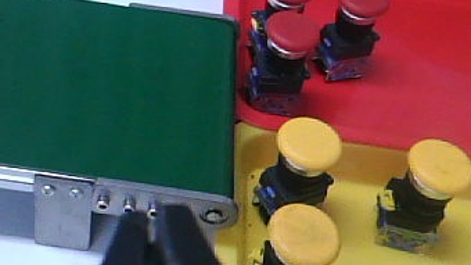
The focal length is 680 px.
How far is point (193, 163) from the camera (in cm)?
38.8
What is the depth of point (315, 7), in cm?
60.2
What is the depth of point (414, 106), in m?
0.527
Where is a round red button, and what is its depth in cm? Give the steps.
Location: (291, 32)
Edges: (273, 14), (310, 50)
Span in pixels = √((310 − 273)² + (50 − 14)²) = 52 px
Actual span ≈ 3.7 cm
Depth = focal length × actual span ÷ span in pixels = 680 × 3.7 ÷ 52 = 48.4 cm
